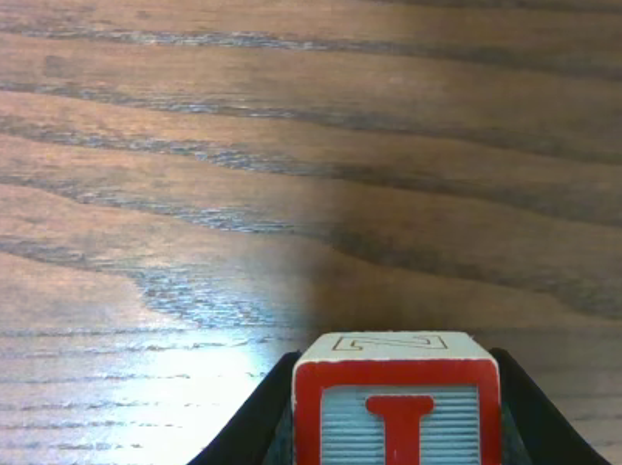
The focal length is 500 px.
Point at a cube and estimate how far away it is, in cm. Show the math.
Location: (398, 419)
Edges: (293, 410), (500, 410)
Span in the image = 500 - 293 = 207 px
Physical span ~ 3.0 cm
Distance = focal length * physical span / span in the image = 500 * 3.0 / 207 = 7.2 cm
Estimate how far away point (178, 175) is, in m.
0.110
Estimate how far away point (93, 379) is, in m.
0.110
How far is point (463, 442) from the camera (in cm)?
7.1
